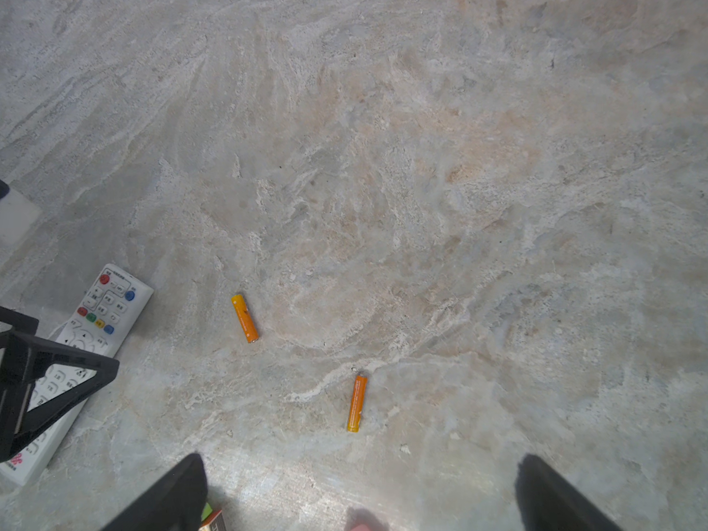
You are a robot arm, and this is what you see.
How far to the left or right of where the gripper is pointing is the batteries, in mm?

left 2

